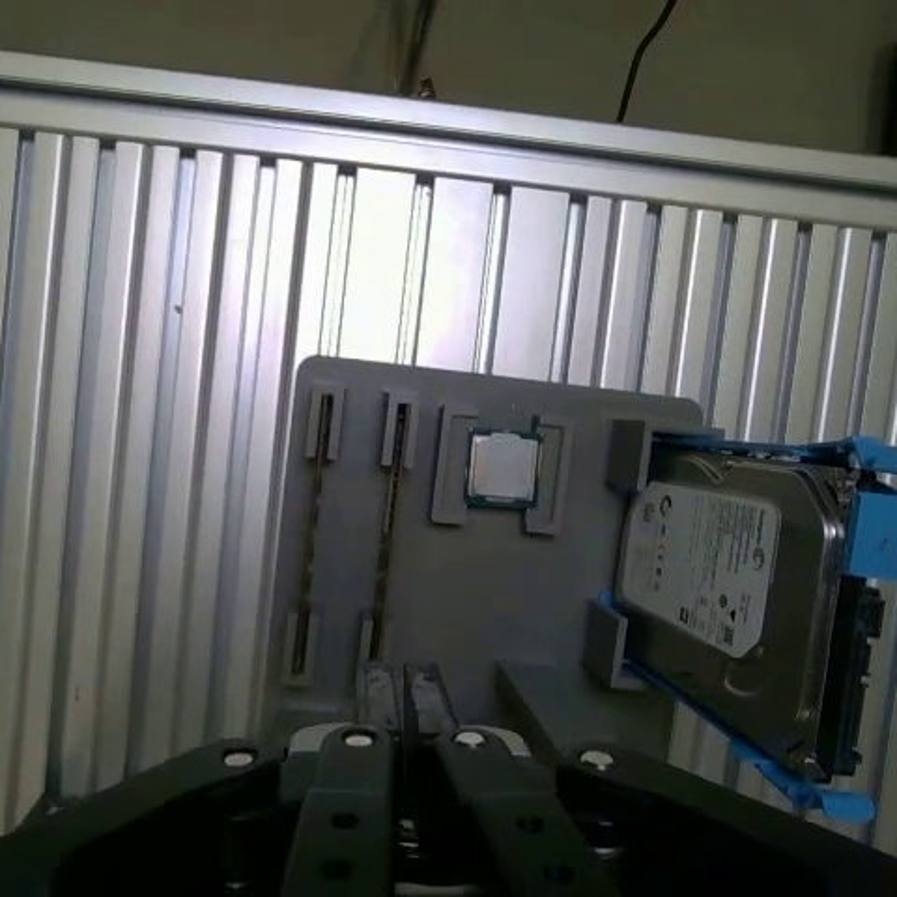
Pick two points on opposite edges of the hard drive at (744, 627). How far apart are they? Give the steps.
Actual size ≈ 10.1 cm
Endpoints: (730, 730), (769, 456)
Apparent size = √((769 − 730)² + (730 − 456)²) = 277 px
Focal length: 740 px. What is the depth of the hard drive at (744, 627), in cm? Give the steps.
Depth = focal length × actual size / apparent size = 740 × 10.1 / 277 = 27.0 cm
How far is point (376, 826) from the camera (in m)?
0.084
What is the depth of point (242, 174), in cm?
36.5
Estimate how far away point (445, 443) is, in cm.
35.9
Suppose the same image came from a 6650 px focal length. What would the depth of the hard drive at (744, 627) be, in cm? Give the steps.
Depth = focal length × actual size / apparent size = 6650 × 10.1 / 277 = 242.5 cm
